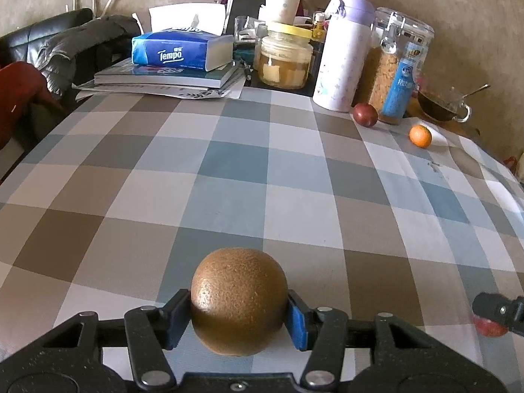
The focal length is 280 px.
### Should someone behind the camera, looking the same way, grab the dark red plum with their right or left hand to avoid reaching across their body?
1) left
2) right
2

### If the hand sits mid-frame, which side of it, right or left, has less room to spare because of the tissue pack?
1) right
2) left
2

### If the arms must not cross, with one working from the image's left and the other from its right, which object goes to the right arm, the small orange at (420, 136) or the yellow-lidded jar?
1) the small orange
2) the yellow-lidded jar
1

### Hooking the tissue pack and towing it rightward across the picture would take it which way, toward the centre or away from the centre?
1) away from the centre
2) toward the centre
2

### Sweeping a vertical line from the image's left edge toward its right, would it reach the dark red plum before the brown kiwi?
1) no
2) yes
1

### In this frame rotated by 180 degrees, is the small orange at (420, 136) to the right or left of the yellow-lidded jar?
1) right
2) left
2

